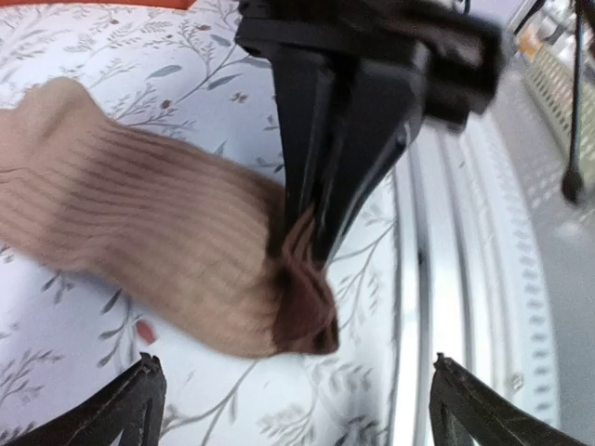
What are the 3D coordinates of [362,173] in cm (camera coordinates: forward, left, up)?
(10.0, -2.2, 1.5)

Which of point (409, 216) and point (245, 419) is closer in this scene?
point (245, 419)

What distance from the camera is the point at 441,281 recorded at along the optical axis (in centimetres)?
15.2

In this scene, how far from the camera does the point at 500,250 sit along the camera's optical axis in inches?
6.90

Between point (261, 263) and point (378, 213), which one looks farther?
point (378, 213)

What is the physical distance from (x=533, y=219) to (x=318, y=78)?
219 millimetres

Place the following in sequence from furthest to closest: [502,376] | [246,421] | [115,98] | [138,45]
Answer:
[138,45] > [115,98] > [502,376] > [246,421]

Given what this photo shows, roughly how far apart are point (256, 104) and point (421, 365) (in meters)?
0.168

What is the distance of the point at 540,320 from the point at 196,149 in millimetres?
229

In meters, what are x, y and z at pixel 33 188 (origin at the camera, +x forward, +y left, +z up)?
(0.109, 0.118, 0.014)

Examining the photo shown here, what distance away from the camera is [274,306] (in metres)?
0.116

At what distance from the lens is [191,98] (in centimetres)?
17.2

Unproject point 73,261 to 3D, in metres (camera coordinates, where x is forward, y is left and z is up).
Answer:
(0.102, 0.085, -0.017)

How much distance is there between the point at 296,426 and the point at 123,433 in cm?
6.1

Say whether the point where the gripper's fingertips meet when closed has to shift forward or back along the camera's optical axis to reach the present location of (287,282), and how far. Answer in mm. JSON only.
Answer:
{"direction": "forward", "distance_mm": 26}

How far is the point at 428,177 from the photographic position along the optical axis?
0.191m

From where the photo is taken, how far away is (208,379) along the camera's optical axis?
10.2 centimetres

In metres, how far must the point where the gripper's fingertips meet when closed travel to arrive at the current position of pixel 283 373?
0.018

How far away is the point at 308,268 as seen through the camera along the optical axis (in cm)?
11.5

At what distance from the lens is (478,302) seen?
150mm

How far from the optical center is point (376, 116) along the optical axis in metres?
0.091

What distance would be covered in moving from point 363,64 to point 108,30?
22.8 cm

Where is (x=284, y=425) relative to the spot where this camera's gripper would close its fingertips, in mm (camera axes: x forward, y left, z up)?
(6, 4, -24)

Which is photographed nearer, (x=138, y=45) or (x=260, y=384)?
(x=260, y=384)

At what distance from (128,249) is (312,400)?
0.292ft

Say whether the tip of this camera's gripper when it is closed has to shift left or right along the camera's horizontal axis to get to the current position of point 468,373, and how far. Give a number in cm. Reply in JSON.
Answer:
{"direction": "right", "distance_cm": 5.0}

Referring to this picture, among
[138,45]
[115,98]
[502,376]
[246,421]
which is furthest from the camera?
[138,45]
